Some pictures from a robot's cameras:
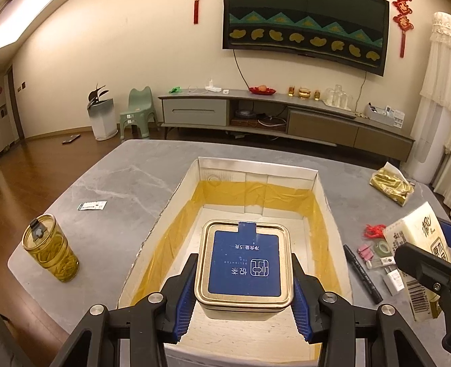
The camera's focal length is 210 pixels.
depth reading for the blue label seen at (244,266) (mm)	93
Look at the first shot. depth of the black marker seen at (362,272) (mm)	275
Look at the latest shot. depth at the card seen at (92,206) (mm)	456
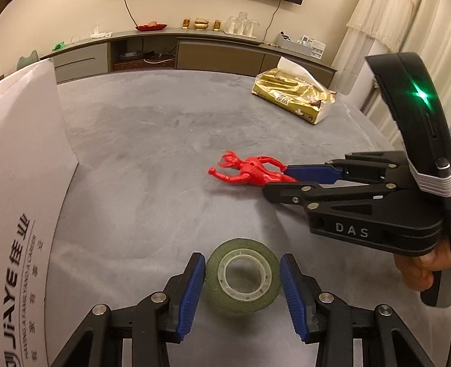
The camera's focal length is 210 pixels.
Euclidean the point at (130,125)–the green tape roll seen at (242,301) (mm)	238
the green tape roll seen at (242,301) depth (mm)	103
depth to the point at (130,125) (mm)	240
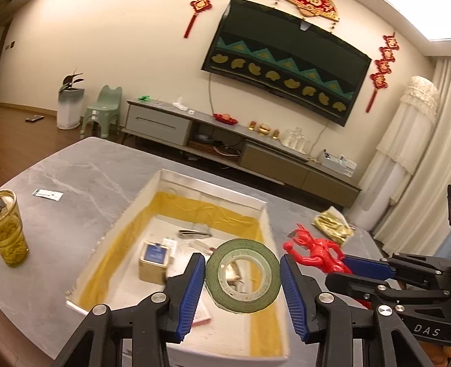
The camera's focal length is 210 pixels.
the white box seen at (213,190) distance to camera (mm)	395
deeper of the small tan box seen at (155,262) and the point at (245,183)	point at (245,183)
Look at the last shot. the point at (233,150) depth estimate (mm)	1888
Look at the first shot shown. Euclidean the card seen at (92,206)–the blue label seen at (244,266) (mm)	512
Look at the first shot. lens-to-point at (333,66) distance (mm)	1428
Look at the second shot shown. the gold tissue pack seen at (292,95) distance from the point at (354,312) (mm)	345
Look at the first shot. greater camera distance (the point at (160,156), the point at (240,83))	point at (240,83)
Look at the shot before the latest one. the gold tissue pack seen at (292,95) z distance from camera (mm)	327
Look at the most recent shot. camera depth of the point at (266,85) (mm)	1652
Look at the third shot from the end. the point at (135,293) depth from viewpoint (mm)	191
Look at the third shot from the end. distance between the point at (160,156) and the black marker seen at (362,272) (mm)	644
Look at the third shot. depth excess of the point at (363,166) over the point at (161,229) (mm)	1491
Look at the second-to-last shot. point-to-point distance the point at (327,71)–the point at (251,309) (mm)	1687
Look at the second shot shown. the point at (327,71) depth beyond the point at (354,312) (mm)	1212
